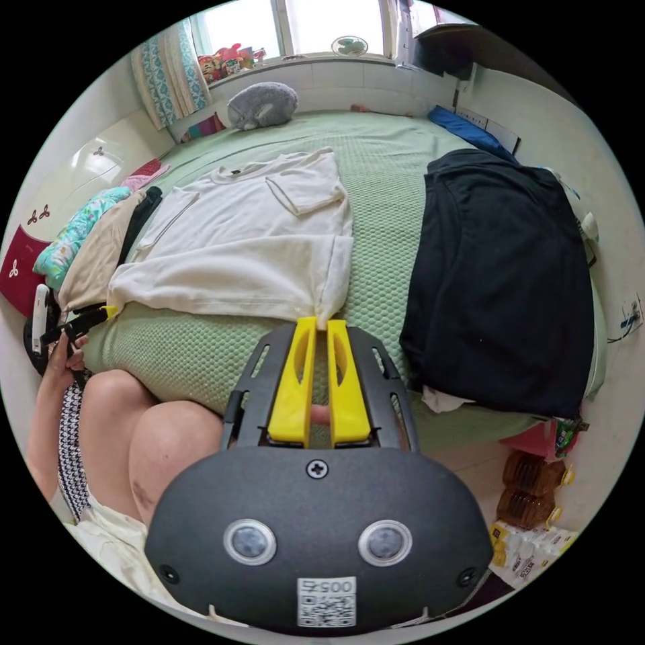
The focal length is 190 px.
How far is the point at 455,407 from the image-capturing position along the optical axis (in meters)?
0.132

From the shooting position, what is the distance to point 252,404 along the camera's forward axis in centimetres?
6.8

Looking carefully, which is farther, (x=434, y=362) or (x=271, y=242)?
(x=271, y=242)

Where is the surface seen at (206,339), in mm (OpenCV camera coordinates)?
(-131, 12, 186)

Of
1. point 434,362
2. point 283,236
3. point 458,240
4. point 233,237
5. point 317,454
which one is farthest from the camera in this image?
point 233,237

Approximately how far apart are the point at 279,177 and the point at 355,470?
415mm

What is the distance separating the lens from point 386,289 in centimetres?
18.0

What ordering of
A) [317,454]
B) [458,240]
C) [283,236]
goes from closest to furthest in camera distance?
[317,454] < [458,240] < [283,236]

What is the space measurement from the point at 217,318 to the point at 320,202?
0.200 meters

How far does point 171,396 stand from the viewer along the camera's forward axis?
0.191 metres

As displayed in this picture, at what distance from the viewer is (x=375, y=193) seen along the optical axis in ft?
0.772

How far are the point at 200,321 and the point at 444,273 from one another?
26.4 cm

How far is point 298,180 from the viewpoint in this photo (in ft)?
0.863

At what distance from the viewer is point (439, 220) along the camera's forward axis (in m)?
0.176

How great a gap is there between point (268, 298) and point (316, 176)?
246 millimetres

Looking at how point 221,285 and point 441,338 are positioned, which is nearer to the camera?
point 441,338

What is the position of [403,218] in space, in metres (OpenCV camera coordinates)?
(0.106, -0.147, 0.213)

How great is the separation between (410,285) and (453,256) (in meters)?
0.052

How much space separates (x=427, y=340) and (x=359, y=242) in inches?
5.45

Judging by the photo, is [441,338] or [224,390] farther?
[224,390]

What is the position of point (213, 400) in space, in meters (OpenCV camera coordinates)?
(-0.123, 0.080, 0.179)

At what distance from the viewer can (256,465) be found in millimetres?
44

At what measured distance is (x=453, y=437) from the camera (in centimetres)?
15.8
